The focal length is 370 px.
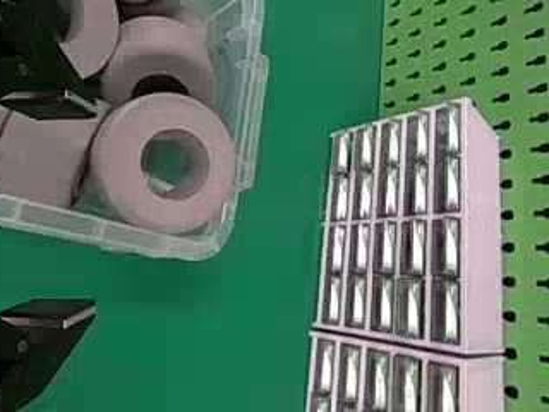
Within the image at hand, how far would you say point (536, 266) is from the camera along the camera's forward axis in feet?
1.751

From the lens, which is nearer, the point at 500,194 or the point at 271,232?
the point at 271,232

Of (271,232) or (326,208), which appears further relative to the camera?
(326,208)

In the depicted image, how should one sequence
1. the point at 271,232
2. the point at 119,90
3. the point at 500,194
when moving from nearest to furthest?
the point at 119,90 → the point at 271,232 → the point at 500,194

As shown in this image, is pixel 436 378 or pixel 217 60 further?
pixel 436 378

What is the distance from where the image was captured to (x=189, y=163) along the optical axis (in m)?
0.293

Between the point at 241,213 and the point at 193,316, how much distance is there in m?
0.147

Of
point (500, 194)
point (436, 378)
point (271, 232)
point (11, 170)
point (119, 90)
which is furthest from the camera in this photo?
point (500, 194)

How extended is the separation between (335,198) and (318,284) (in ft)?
0.467

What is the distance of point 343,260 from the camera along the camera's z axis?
570 millimetres

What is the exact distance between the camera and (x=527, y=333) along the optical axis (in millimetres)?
521

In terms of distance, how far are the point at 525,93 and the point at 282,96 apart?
1.270 feet

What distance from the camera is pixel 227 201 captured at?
30.8cm

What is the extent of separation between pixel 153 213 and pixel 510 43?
678 millimetres

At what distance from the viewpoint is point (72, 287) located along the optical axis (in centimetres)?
33.7

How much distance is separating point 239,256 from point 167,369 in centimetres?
16.1

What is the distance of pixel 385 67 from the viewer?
809mm

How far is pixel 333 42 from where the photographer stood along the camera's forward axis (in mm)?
697

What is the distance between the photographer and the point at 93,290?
1.149ft

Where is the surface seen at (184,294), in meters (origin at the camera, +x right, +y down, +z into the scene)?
(-0.104, 0.102, 0.422)

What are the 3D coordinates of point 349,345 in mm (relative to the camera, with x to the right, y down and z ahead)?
(104, 197, 525)

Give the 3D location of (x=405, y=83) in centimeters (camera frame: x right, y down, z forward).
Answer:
(26.4, -24.8, 76.2)

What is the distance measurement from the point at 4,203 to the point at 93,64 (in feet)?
0.432
